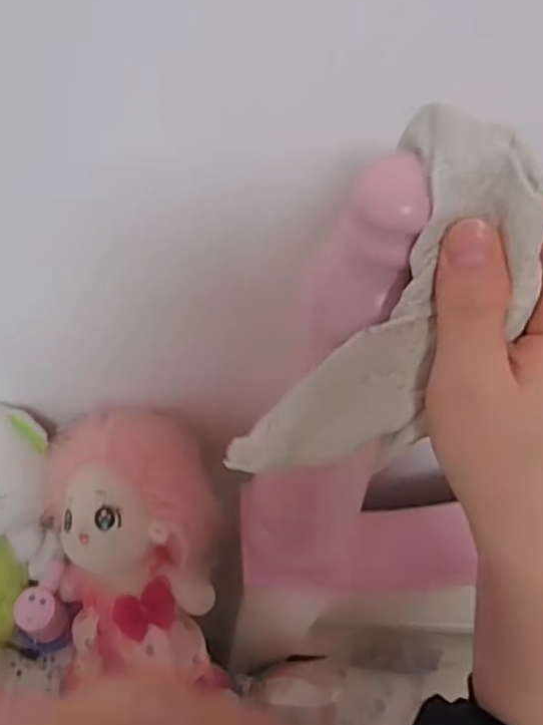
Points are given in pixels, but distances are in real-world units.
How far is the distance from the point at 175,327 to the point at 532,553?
791mm

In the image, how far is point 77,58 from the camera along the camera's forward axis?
816 mm

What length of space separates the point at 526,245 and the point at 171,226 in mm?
763

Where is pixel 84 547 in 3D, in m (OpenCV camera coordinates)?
(-0.149, 0.146, 0.490)

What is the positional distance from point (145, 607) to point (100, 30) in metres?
0.69

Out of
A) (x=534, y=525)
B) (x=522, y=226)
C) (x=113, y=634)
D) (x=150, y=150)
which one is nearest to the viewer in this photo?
(x=522, y=226)

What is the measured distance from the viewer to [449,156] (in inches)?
8.73

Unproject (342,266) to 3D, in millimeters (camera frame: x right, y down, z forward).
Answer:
(25, -37, 260)

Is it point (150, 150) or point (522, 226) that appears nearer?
point (522, 226)

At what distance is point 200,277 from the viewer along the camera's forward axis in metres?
0.95

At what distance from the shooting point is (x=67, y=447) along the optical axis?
0.53 m

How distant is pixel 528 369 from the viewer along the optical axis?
228 mm

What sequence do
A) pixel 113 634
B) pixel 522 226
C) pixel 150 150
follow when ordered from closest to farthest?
pixel 522 226, pixel 113 634, pixel 150 150

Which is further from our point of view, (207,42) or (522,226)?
(207,42)

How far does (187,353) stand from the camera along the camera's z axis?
1002 mm

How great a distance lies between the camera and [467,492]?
0.813ft

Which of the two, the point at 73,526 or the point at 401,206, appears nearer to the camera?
the point at 401,206

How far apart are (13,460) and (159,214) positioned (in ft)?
1.70

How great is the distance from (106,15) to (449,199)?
72.3 centimetres

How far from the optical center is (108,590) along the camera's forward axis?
0.49 meters

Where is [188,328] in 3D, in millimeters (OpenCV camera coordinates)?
(-132, -51, 985)

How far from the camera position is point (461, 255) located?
0.746ft
